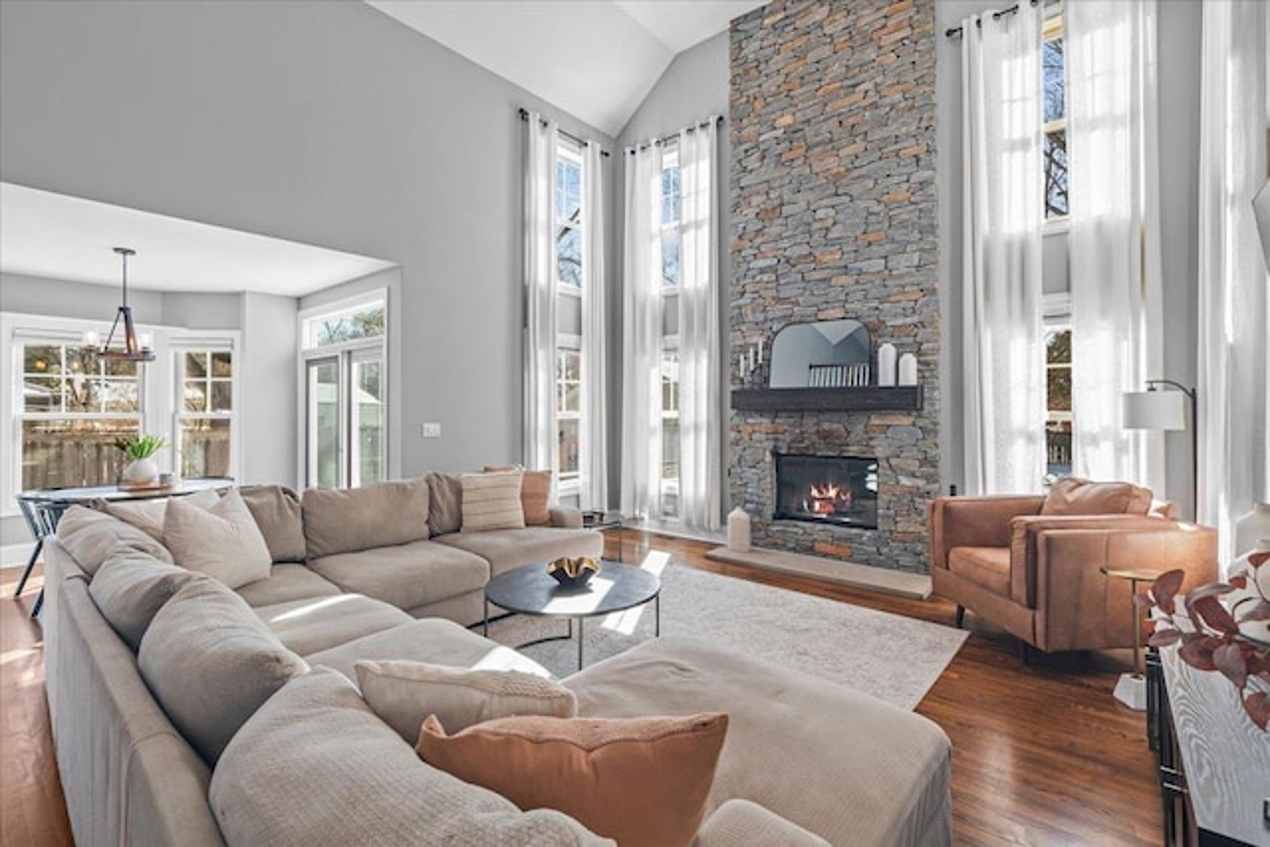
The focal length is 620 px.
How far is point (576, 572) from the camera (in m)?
2.859
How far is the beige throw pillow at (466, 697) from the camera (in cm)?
101.9
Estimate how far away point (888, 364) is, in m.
4.652
